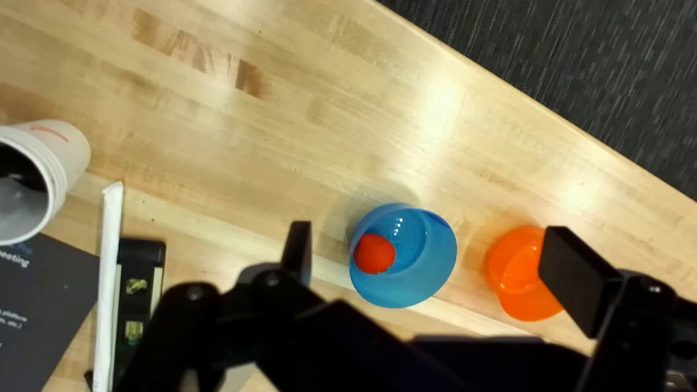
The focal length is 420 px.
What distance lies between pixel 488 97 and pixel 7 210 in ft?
1.47

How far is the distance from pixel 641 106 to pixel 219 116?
193.9 cm

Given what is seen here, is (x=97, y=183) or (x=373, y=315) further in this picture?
(x=373, y=315)

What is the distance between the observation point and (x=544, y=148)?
49.1 cm

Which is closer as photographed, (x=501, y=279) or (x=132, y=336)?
(x=132, y=336)

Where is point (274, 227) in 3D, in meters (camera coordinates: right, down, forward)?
(-0.078, 0.033, 0.447)

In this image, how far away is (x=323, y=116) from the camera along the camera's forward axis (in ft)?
1.37

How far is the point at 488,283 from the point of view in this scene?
536 mm

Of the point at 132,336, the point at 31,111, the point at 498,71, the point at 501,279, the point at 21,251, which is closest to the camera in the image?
the point at 31,111

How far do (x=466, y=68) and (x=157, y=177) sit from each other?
32.9 centimetres

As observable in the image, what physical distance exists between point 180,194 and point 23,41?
17.5 cm

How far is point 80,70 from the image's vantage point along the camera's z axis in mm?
361

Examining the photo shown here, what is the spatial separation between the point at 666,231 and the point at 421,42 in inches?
17.87

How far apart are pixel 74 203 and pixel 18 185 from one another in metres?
0.05

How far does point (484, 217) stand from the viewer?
0.51 meters

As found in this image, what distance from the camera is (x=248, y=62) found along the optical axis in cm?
38.6

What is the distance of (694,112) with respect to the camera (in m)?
1.83

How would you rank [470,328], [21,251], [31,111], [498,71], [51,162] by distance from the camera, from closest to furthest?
[51,162], [31,111], [21,251], [470,328], [498,71]

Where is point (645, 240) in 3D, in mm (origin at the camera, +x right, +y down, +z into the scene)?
(411, 61, 579)

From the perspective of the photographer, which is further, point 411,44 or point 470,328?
point 470,328

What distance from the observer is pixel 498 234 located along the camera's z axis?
518mm

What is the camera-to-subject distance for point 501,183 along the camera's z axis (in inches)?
19.42

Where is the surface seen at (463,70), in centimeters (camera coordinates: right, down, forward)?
(12.0, -13.1, 43.6)
